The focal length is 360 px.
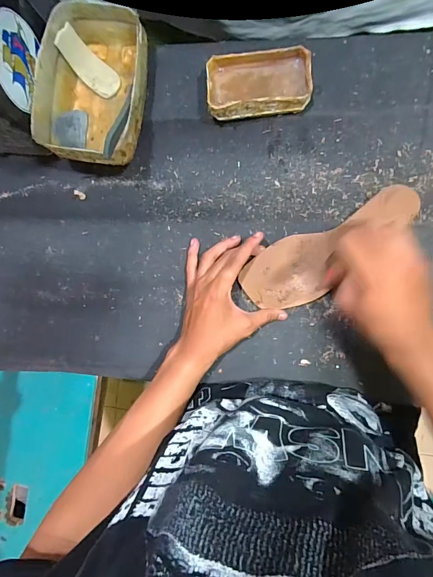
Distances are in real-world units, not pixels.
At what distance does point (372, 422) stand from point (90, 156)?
18.41 inches

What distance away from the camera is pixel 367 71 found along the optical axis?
0.463m

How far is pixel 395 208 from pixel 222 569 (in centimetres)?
41.8

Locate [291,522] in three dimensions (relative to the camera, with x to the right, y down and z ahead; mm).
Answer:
(50, 158, 244)

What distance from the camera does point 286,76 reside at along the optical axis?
45.7 cm

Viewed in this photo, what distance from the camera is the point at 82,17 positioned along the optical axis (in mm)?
471

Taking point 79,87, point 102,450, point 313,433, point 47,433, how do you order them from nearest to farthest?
point 313,433
point 102,450
point 79,87
point 47,433

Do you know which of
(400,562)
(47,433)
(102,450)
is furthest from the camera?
(47,433)

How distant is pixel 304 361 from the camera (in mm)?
471

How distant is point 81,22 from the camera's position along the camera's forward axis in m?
0.479

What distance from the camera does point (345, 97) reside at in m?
0.468

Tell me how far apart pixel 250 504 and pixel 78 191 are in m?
0.477

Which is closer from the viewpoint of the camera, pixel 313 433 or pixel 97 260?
pixel 313 433

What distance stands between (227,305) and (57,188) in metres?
0.332

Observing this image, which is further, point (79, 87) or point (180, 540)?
point (79, 87)

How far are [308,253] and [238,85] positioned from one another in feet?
0.785

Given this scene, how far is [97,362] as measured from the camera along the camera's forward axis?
51.2 cm

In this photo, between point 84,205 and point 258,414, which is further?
point 84,205

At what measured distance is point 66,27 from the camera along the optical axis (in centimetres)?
46.6

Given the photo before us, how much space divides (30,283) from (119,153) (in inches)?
9.21

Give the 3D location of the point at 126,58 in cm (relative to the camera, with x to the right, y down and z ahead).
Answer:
(-12.4, -31.6, 49.8)

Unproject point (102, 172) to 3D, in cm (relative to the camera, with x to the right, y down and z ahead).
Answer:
(-17.2, -17.5, 54.7)

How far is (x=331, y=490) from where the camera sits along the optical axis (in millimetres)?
272
